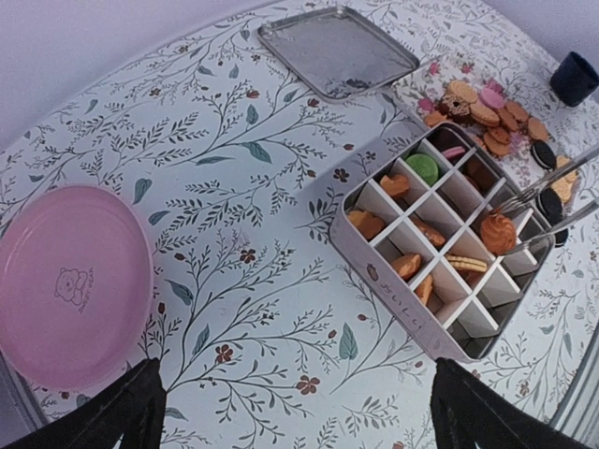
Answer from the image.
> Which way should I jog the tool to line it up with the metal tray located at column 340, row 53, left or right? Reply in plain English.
I'm going with right.
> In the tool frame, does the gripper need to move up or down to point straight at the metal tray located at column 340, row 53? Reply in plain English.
In gripper coordinates, pointing straight at the metal tray located at column 340, row 53 requires the gripper to move up.
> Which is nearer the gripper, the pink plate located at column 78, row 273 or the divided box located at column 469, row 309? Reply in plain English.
The divided box — that one's closer.
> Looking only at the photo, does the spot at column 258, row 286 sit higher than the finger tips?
Yes.
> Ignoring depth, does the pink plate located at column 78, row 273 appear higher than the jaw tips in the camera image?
Yes.
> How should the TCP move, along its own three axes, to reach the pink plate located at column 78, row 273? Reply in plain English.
Using the gripper's own axes, the move from the fingertips to the pink plate located at column 78, row 273 is 21.3 cm left, 7.1 cm down and 14.7 cm forward.
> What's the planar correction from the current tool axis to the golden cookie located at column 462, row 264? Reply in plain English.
The gripper should go 13.9 cm right and 5.1 cm down.
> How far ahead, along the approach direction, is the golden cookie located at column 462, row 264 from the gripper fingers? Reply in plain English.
I'd say 14.1 cm.
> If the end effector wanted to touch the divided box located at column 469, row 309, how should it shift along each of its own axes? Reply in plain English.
The hand-frame displacement from the fingertips to the divided box located at column 469, row 309 is 14.9 cm right, 8.7 cm down and 12.4 cm forward.
